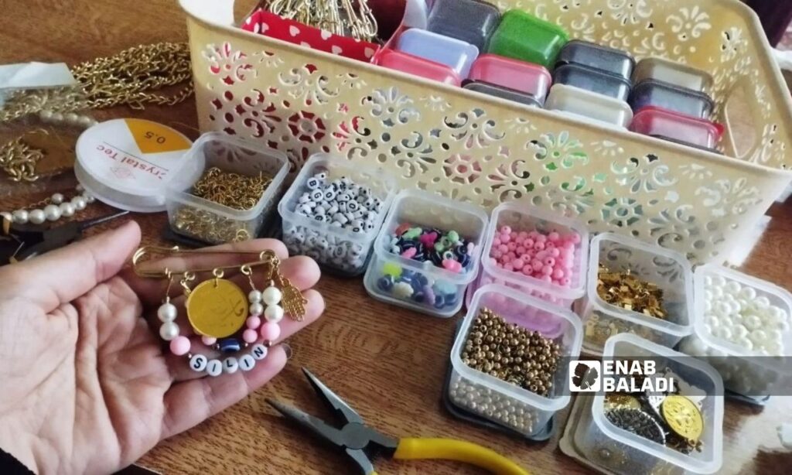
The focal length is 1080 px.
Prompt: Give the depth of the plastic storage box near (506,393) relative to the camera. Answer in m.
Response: 0.444 meters

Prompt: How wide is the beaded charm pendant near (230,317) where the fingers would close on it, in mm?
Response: 59 millimeters

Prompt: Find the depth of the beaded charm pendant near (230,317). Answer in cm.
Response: 45.6 centimeters

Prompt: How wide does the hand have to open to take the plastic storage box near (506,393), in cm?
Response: 4.9 centimeters

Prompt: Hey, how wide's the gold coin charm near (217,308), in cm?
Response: 2.5 centimeters

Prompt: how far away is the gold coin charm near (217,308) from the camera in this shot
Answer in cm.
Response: 45.7 centimeters

